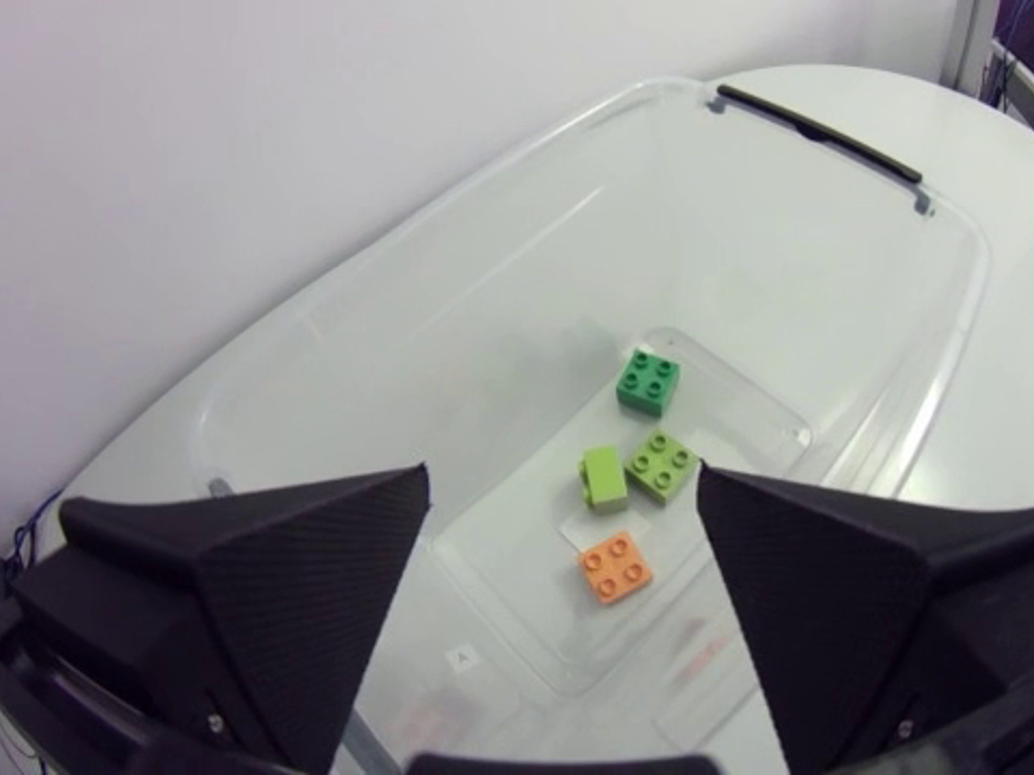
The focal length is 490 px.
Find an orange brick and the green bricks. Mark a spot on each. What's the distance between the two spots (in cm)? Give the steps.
Orange brick: pixel (619, 565), depth: about 24.4 cm
Green bricks: pixel (647, 382), depth: about 30.3 cm
Offset in the image plane: about 9.8 cm
Depth offset = 30.3 - 24.4 = 5.9 cm
Straight-line distance = sqrt(offset in the image plane^2 + depth offset^2) = sqrt(9.8^2 + 5.9^2) = 11.4 cm
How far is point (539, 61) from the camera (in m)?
0.43
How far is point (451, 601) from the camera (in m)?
0.26
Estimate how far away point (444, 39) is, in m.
0.36
